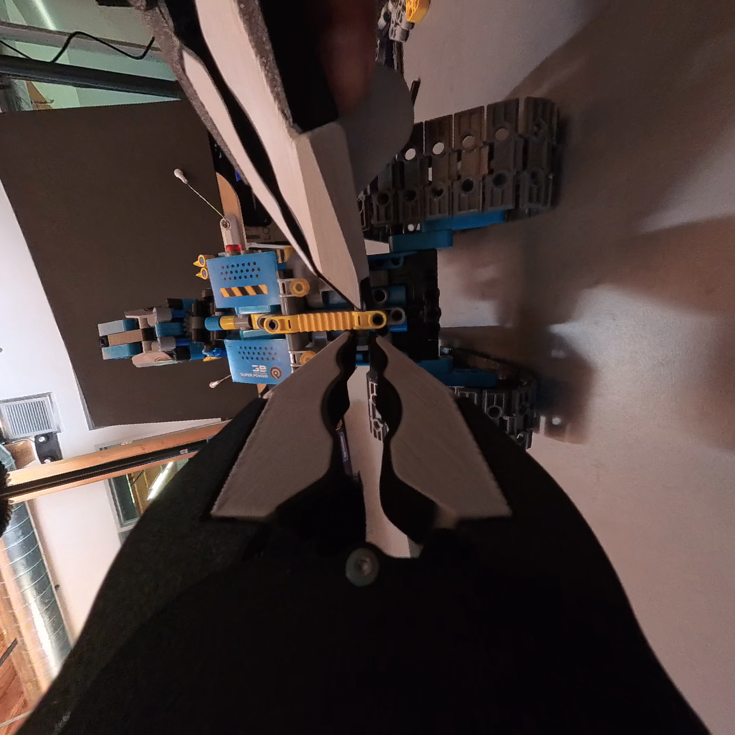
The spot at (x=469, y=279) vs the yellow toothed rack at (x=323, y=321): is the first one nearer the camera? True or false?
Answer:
False
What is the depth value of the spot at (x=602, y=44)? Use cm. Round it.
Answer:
~12 centimeters
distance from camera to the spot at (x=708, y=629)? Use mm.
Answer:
~120 millimeters
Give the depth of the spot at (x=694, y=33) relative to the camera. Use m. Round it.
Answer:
~0.10 meters
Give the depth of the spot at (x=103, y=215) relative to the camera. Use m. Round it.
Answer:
~0.42 meters
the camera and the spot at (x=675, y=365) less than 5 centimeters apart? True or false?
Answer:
False
